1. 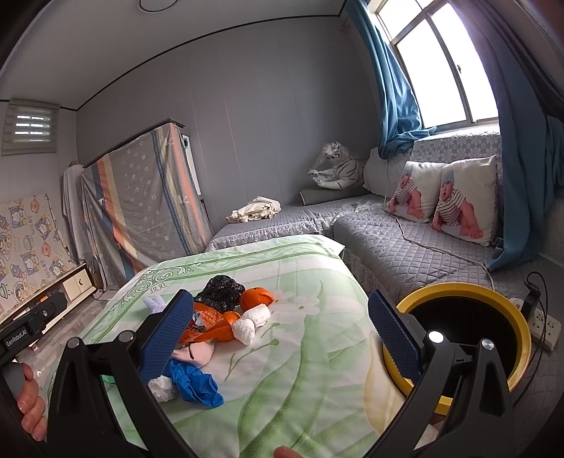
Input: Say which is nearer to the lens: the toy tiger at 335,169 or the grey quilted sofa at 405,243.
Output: The grey quilted sofa
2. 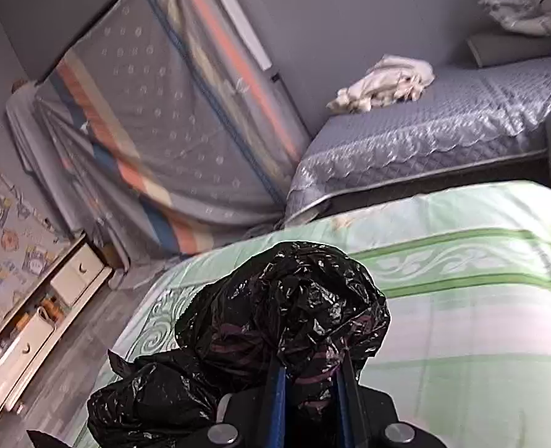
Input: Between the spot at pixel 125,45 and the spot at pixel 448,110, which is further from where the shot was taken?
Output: The spot at pixel 125,45
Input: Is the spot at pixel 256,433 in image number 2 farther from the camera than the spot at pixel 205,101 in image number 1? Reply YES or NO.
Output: NO
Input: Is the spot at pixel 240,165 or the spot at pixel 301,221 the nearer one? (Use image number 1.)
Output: The spot at pixel 301,221
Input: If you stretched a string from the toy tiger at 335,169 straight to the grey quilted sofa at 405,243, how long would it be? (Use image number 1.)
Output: 5.0 feet
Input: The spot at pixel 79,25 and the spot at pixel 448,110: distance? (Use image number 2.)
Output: 8.8 feet
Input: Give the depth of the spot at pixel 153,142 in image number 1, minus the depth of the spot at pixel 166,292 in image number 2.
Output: 3.4 feet
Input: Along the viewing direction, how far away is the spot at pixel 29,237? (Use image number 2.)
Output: 8.6 feet
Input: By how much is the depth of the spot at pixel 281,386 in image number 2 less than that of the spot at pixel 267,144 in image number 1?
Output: 7.3 feet
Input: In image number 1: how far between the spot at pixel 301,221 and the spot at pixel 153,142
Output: 5.4 feet
